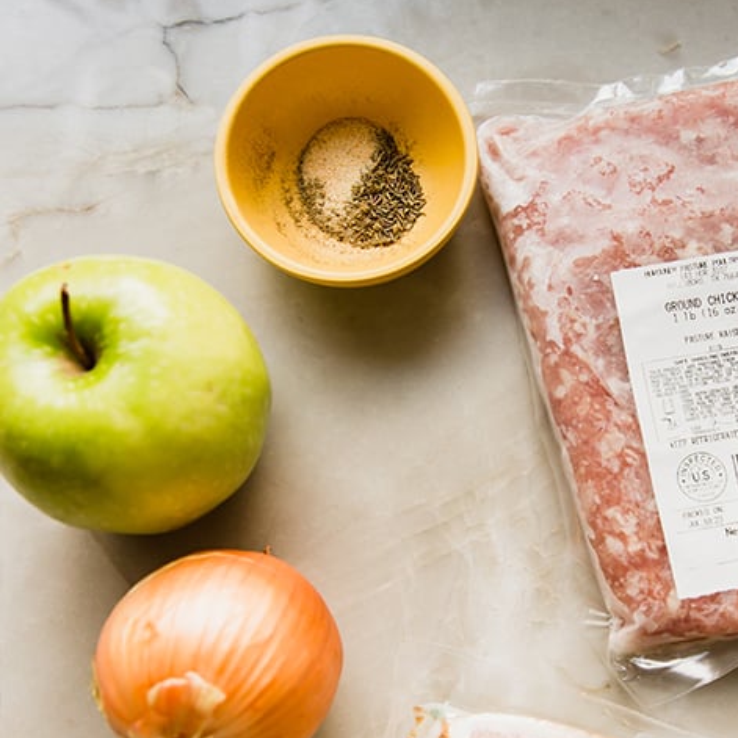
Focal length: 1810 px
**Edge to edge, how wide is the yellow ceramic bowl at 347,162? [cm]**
8.3 cm

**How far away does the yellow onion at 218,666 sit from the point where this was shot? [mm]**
546 mm

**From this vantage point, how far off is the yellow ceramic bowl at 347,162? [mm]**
608 mm

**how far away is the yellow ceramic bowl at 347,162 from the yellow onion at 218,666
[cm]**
18.0 cm

